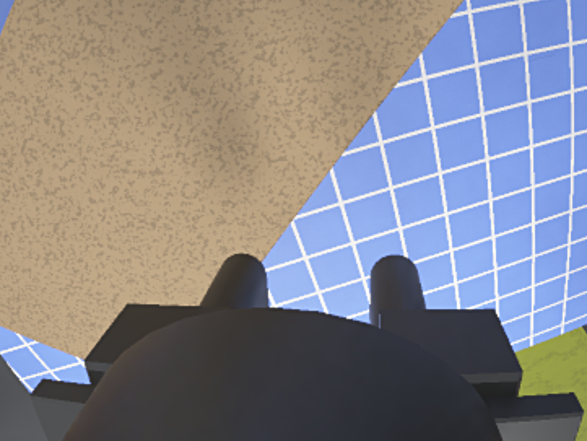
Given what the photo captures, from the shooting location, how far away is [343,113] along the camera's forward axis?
136mm

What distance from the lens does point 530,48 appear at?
0.205m

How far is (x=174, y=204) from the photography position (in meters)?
0.146

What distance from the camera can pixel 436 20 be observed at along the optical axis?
0.404 feet

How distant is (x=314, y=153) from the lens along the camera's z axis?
0.465ft

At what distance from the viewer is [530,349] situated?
5.091 feet

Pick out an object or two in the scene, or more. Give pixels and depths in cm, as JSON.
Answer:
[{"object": "box", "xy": [174, 83], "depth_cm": 12.7}]

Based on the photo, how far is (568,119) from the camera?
0.744 feet

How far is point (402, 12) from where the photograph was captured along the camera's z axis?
121mm
